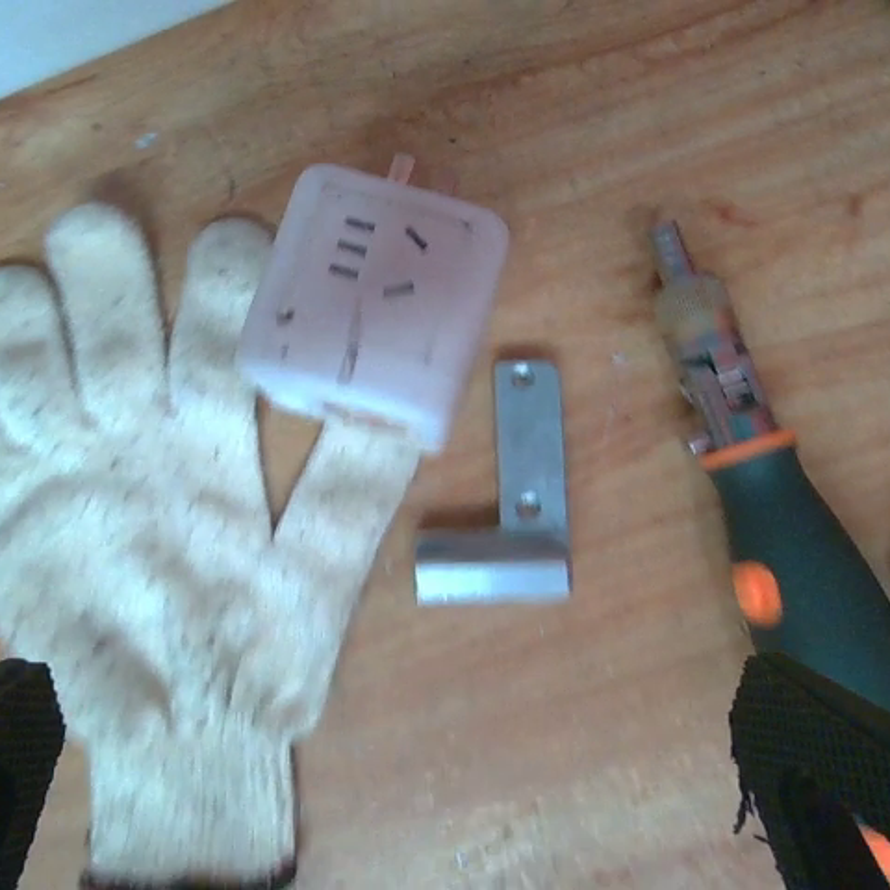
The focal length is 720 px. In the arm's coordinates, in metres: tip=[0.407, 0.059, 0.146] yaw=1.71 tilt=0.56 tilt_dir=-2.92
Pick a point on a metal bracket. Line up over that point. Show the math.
Metal bracket: at (516, 492)
Spot straight below the gripper: (421, 590)
Error right in the image ≈ 0.028 m
Error up in the image ≈ 0.028 m
Image right, in the arm's axes = (cos(yaw), sin(yaw)) = (cos(1.71), sin(1.71)) = (-0.139, 0.990)
Image up, in the arm's axes = (-sin(yaw), cos(yaw)) = (-0.990, -0.139)
Move = error right × image right + error up × image up = 0.028 × (-0.139, 0.990) + 0.028 × (-0.990, -0.139) = (-0.032, 0.024) m
Target = tip + move = (0.407, 0.059) + (-0.032, 0.024) = (0.375, 0.083) m
Distance to move = √((-0.032)² + 0.024²) = 0.040 m
Lined up already (within 0.02 m)? 0.040 ≥ 0.02, so no
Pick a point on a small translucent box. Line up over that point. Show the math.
Small translucent box: at (373, 306)
Spot straight below the gripper: (421, 590)
Error right in the image ≈ -0.010 m
Error up in the image ≈ 0.072 m
Image right, in the arm's axes = (cos(yaw), sin(yaw)) = (cos(1.71), sin(1.71)) = (-0.139, 0.990)
Image up, in the arm's axes = (-sin(yaw), cos(yaw)) = (-0.990, -0.139)
Move = error right × image right + error up × image up = -0.010 × (-0.139, 0.990) + 0.072 × (-0.990, -0.139) = (-0.070, -0.020) m
Target = tip + move = (0.407, 0.059) + (-0.070, -0.020) = (0.337, 0.039) m
Distance to move = √((-0.070)² + (-0.020)²) = 0.073 m
Lined up already (within 0.02 m)? 0.073 ≥ 0.02, so no
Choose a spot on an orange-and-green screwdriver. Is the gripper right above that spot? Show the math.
Orange-and-green screwdriver: at (785, 557)
Spot straight below the gripper: (421, 590)
Error right in the image ≈ 0.098 m
Error up in the image ≈ 0.009 m
Image right, in the arm's axes = (cos(yaw), sin(yaw)) = (cos(1.71), sin(1.71)) = (-0.139, 0.990)
Image up, in the arm's axes = (-sin(yaw), cos(yaw)) = (-0.990, -0.139)
Move = error right × image right + error up × image up = 0.098 × (-0.139, 0.990) + 0.009 × (-0.990, -0.139) = (-0.023, 0.096) m
Target = tip + move = (0.407, 0.059) + (-0.023, 0.096) = (0.384, 0.155) m
Distance to move = √((-0.023)² + 0.096²) = 0.099 m
Lined up (within 0.02 m)? 0.099 ≥ 0.02, so no
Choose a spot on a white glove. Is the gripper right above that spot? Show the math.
White glove: at (154, 520)
Spot straight below the gripper: (421, 590)
Error right in the image ≈ -0.085 m
Error up in the image ≈ 0.020 m
Image right, in the arm's axes = (cos(yaw), sin(yaw)) = (cos(1.71), sin(1.71)) = (-0.139, 0.990)
Image up, in the arm's axes = (-sin(yaw), cos(yaw)) = (-0.990, -0.139)
Move = error right × image right + error up × image up = -0.085 × (-0.139, 0.990) + 0.020 × (-0.990, -0.139) = (-0.008, -0.087) m
Target = tip + move = (0.407, 0.059) + (-0.008, -0.087) = (0.399, -0.028) m
Distance to move = √((-0.008)² + (-0.087)²) = 0.087 m
Lined up (within 0.02 m)? 0.087 ≥ 0.02, so no
